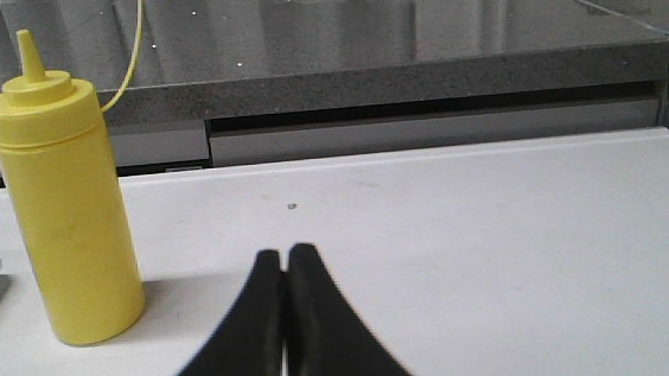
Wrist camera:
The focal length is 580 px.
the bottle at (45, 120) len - 20 centimeters
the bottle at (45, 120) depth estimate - 32 centimeters
